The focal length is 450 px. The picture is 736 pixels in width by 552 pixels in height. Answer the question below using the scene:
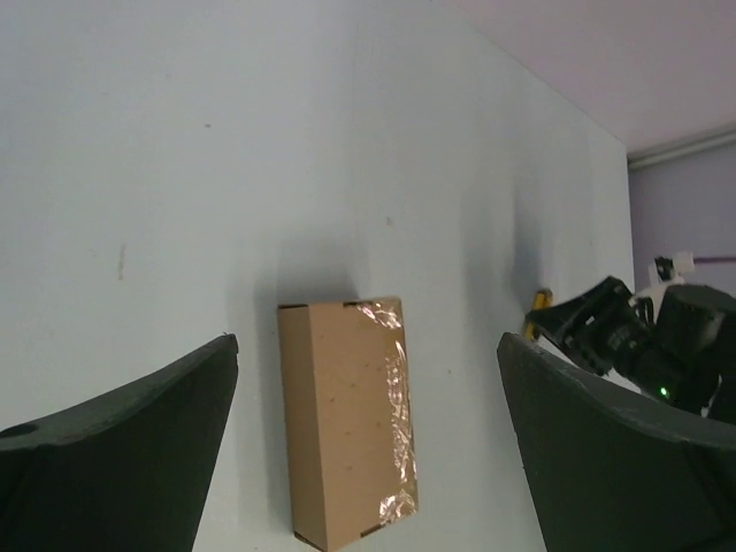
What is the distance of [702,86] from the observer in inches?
26.46

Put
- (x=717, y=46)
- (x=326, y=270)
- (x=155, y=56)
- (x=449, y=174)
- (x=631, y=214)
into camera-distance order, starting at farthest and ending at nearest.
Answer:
(x=631, y=214), (x=717, y=46), (x=449, y=174), (x=326, y=270), (x=155, y=56)

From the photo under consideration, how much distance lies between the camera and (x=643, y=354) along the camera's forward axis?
45.0 cm

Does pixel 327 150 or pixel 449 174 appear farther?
pixel 449 174

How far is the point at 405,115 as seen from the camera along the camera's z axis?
0.491 metres

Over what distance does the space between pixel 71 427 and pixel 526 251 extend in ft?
1.987

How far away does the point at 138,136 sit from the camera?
318 millimetres

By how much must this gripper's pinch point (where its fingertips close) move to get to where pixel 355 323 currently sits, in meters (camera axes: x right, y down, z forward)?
(-0.011, 0.018, 0.212)

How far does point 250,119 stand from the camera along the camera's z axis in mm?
375

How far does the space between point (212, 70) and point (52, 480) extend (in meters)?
0.364

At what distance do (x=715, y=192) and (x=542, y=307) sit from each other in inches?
18.85

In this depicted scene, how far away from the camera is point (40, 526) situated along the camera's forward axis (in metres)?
0.061

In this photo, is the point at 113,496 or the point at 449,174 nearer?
the point at 113,496

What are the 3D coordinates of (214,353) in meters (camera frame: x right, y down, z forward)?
(-0.045, 0.021, 0.127)

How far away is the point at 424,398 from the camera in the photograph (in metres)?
0.469

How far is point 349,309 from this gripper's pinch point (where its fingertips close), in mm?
209

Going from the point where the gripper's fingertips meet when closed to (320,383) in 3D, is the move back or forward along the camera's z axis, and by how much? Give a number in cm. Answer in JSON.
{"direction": "forward", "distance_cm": 18.4}

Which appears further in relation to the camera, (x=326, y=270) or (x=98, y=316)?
(x=326, y=270)

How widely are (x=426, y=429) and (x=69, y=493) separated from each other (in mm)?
431

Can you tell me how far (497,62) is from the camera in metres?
0.609

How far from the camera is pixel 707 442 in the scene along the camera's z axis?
63mm

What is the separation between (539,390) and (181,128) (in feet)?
1.067

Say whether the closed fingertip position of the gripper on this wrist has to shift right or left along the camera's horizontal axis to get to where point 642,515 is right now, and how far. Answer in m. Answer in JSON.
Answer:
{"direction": "right", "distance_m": 0.045}

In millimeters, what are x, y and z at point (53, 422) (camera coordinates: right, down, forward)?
(-57, 25, 79)

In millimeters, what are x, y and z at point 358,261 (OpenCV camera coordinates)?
(-13, -17, 432)

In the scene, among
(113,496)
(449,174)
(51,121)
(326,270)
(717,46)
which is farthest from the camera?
(717,46)

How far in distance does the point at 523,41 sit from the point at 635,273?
0.531 meters
